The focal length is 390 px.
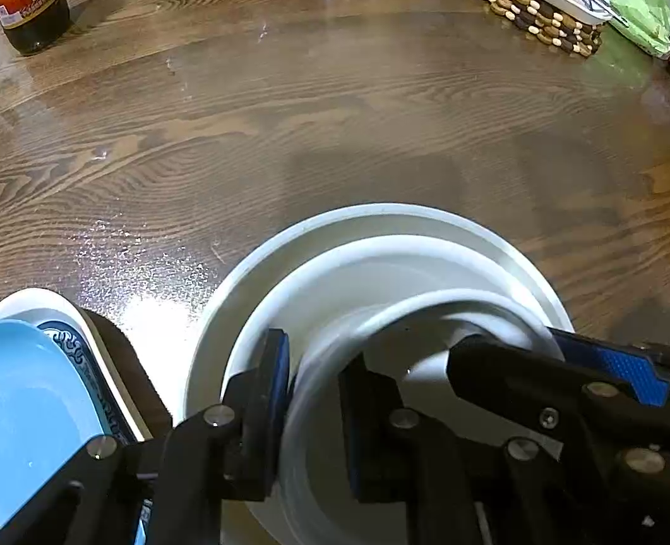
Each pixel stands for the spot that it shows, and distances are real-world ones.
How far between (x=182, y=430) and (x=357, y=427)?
38 millimetres

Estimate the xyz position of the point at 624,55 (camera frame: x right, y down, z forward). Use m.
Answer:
(0.339, -0.240, 0.299)

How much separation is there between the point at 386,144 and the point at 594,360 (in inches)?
6.25

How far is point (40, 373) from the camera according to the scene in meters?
0.13

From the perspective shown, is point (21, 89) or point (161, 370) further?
point (21, 89)

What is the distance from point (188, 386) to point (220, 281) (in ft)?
0.20

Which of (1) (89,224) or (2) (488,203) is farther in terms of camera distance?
(2) (488,203)

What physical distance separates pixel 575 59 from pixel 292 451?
38.6 cm

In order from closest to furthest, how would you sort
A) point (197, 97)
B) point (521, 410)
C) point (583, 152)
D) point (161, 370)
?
point (521, 410) < point (161, 370) < point (197, 97) < point (583, 152)

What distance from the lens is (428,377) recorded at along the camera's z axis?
120mm

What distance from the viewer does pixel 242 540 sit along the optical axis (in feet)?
0.36

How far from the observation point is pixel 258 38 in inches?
9.08

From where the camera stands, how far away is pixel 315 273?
115mm

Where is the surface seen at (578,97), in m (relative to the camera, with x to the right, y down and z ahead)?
(0.205, -0.141, 0.251)

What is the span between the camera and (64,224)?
0.567 feet

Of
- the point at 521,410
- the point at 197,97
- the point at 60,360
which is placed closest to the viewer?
the point at 521,410

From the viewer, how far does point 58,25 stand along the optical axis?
213 millimetres

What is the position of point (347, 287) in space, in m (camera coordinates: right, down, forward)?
(0.004, 0.004, 0.117)

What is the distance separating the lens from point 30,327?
4.70 inches

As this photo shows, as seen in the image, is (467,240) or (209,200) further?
(209,200)

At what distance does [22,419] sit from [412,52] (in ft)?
1.06

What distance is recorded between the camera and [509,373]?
0.276ft

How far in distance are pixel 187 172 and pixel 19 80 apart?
0.20m
